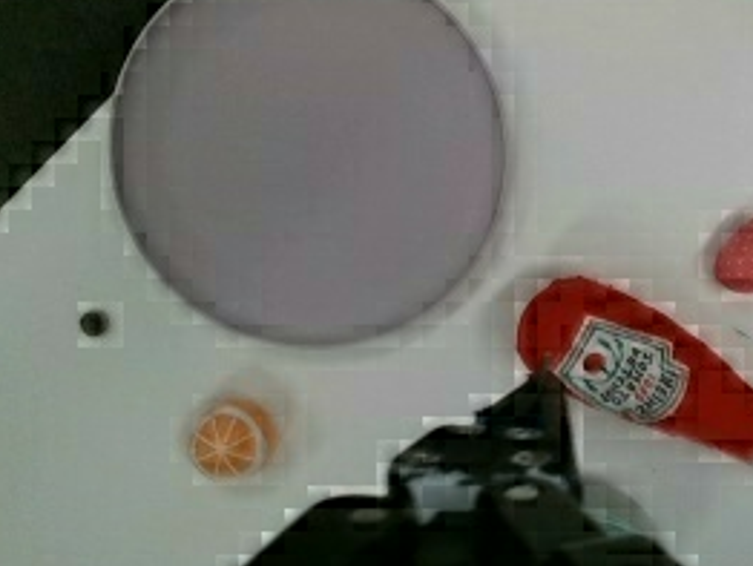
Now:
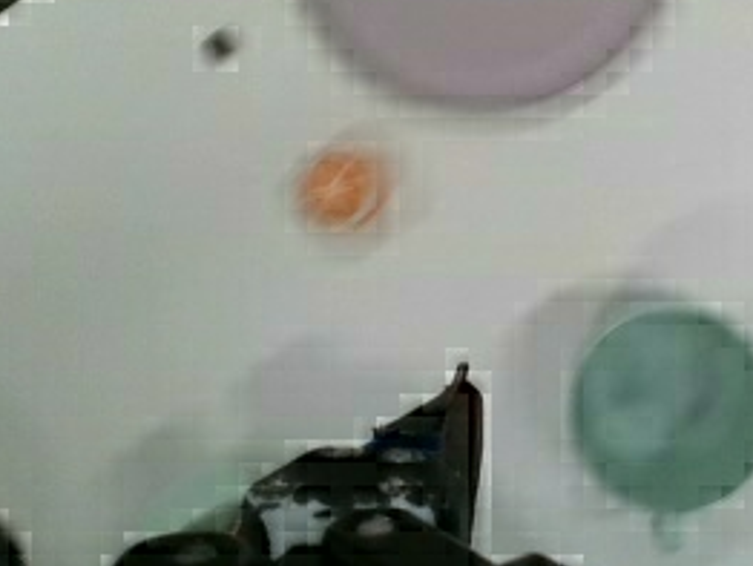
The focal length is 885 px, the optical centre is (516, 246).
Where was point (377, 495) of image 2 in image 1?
on the gripper
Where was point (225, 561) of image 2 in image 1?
on the gripper
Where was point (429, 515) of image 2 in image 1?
on the gripper
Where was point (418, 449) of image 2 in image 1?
on the gripper
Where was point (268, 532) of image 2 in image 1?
on the gripper
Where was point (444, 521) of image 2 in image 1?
on the gripper
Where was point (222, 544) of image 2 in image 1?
on the gripper
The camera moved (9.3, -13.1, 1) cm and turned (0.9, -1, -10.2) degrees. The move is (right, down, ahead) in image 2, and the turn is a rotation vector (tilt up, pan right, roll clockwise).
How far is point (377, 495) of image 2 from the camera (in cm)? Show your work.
In image 1: it moves with the camera, so can't triangulate
Estimated depth ≈ 11.2 cm
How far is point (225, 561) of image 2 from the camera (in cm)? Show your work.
In image 1: it moves with the camera, so can't triangulate
Estimated depth ≈ 9.4 cm
